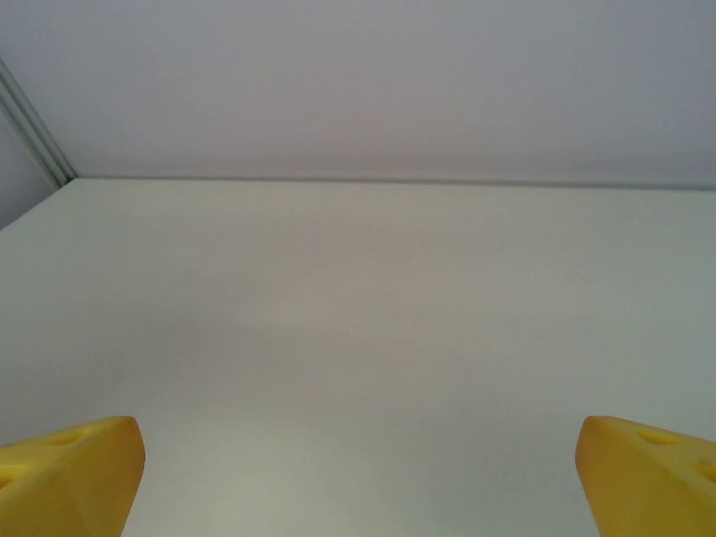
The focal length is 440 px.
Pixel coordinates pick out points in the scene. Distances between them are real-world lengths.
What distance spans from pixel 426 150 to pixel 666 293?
352mm

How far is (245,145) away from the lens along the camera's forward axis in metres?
0.708

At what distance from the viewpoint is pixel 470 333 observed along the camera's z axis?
1.271 ft

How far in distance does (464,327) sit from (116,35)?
639 mm

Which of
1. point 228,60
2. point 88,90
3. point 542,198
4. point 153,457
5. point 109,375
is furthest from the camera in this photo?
point 88,90

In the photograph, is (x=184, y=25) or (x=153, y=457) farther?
(x=184, y=25)

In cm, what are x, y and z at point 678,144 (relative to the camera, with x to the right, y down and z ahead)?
(38.4, -14.8, 52.1)

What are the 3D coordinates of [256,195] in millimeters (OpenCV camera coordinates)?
(-151, -106, 640)

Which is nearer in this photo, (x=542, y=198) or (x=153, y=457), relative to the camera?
(x=153, y=457)

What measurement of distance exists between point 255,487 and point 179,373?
0.480 ft

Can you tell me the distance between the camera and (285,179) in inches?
27.50

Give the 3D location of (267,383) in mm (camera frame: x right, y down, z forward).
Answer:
(-81, 102, 385)

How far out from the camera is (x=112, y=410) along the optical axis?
39.1 centimetres

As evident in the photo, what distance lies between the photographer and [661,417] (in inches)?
12.00

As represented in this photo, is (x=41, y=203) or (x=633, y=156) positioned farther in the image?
(x=41, y=203)

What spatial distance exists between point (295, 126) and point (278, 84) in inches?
2.58

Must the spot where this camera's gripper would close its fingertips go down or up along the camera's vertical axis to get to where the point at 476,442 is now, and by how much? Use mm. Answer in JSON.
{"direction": "down", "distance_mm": 91}

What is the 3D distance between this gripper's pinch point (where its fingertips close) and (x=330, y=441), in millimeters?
260

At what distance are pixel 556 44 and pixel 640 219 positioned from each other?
0.705 feet

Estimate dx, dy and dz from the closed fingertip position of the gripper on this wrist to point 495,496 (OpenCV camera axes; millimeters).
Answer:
(88, 115, 192)

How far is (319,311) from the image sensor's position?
1.447 ft

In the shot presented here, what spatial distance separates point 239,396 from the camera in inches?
14.93

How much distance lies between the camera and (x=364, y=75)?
570 mm

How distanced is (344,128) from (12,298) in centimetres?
49.1

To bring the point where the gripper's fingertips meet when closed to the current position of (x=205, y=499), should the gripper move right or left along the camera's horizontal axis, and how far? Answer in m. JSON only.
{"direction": "left", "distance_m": 0.114}

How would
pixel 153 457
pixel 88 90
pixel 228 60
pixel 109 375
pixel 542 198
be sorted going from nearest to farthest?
pixel 153 457, pixel 109 375, pixel 542 198, pixel 228 60, pixel 88 90

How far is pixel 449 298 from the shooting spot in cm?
42.4
